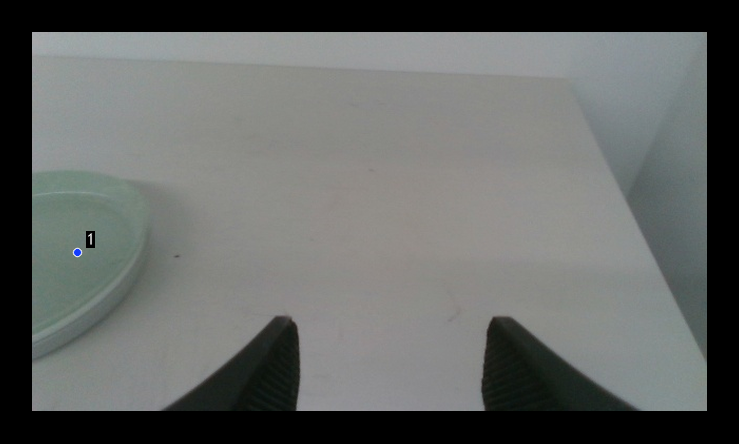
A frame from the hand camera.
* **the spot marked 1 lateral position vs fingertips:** 22.0 centimeters to the left
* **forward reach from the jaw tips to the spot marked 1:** 21.8 centimeters
